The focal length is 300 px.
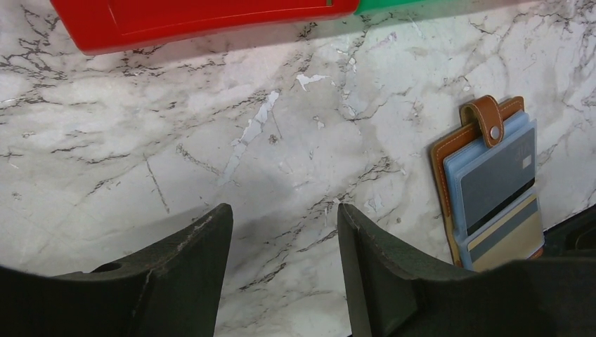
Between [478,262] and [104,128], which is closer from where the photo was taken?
[104,128]

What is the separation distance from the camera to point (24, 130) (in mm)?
127

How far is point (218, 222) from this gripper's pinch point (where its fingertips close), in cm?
3.9

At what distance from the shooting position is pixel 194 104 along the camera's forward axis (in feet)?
0.50

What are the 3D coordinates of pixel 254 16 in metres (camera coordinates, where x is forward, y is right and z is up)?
(0.126, -0.019, 0.065)

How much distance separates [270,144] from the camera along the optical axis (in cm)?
17.1

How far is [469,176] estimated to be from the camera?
21.3 centimetres

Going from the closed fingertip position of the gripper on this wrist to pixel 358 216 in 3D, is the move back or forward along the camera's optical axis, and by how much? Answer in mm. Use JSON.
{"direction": "back", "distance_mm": 26}

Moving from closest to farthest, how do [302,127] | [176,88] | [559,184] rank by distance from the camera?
1. [176,88]
2. [302,127]
3. [559,184]

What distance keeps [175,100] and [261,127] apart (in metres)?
0.04

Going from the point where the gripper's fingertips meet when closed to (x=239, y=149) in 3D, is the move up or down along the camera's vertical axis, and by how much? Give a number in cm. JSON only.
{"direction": "up", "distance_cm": 3.1}

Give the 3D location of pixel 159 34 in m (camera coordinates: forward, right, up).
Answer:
(0.113, -0.053, 0.052)

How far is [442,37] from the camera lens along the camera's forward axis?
21.0 centimetres

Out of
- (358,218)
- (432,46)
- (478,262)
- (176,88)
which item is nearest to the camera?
(358,218)

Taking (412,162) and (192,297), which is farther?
(412,162)

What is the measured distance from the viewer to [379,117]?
0.649 ft

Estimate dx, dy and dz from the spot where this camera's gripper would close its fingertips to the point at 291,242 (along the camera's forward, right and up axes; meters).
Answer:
(0.035, 0.001, -0.024)

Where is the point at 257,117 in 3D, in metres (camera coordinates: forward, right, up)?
(0.166, -0.024, 0.030)

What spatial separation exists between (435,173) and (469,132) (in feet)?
0.13

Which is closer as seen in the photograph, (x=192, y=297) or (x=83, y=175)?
(x=192, y=297)

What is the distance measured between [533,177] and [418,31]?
0.521 feet

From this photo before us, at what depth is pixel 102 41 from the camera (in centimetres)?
10.7

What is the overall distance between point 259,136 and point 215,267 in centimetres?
7.7

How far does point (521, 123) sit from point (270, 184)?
200mm

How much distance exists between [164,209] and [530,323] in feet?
0.50

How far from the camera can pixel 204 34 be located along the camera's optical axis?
125mm

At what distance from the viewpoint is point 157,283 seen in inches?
2.68
